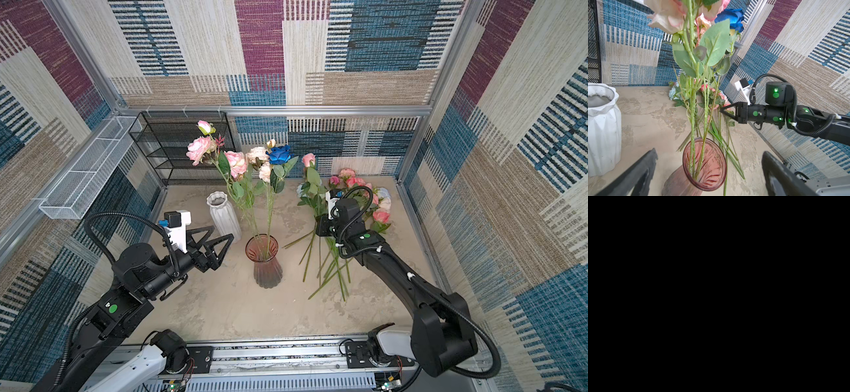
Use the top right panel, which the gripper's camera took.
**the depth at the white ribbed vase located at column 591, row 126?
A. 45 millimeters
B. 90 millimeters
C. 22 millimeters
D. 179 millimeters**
D. 179 millimeters

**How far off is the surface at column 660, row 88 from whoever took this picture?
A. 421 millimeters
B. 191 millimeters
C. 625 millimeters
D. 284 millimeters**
C. 625 millimeters

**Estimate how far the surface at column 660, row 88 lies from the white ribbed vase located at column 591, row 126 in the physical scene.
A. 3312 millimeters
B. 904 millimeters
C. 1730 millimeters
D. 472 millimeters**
D. 472 millimeters

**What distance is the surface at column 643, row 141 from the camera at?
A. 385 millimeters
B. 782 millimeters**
A. 385 millimeters

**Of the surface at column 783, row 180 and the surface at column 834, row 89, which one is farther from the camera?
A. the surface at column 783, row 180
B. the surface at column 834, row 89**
B. the surface at column 834, row 89

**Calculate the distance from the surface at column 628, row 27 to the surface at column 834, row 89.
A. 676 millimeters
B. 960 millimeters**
B. 960 millimeters

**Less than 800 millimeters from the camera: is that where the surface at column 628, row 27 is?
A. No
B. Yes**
B. Yes

